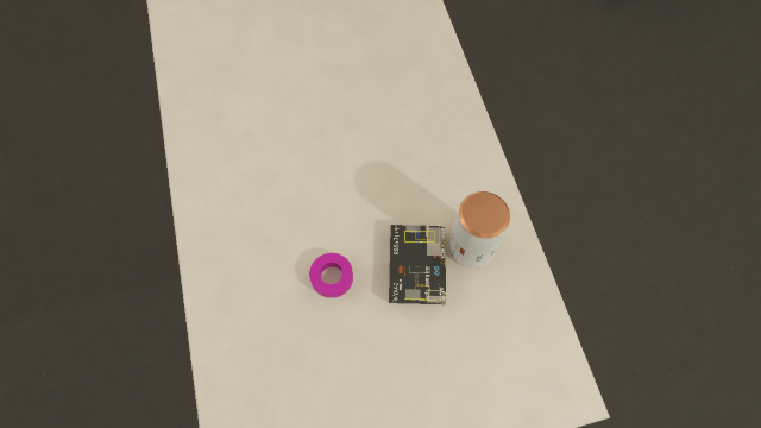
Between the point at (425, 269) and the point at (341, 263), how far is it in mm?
118 millimeters

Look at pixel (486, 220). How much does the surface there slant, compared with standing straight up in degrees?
90 deg

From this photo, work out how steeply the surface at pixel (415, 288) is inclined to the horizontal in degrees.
0 deg

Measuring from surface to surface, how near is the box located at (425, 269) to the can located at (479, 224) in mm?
8 millimeters

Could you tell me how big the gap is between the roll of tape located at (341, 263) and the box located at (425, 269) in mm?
51 millimeters

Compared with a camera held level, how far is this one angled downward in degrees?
65 deg

